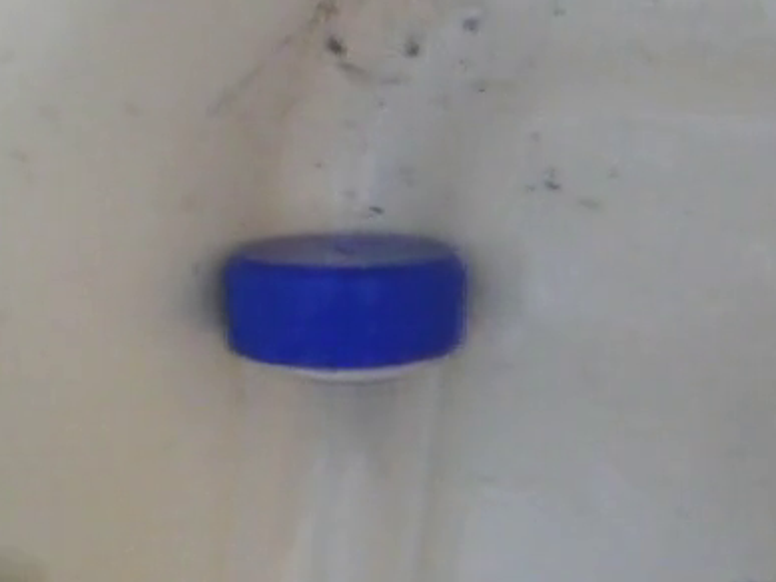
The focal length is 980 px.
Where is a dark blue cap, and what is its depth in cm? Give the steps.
Pixel: (324, 301)
Edges: (226, 302), (465, 302)
Span in the image = 465 - 226 = 239 px
True span ≈ 3.3 cm
Depth = focal length * true span / span in the image = 980 * 3.3 / 239 = 13.5 cm
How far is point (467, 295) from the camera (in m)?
0.15
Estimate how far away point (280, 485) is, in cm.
15.4
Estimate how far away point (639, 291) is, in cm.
13.6
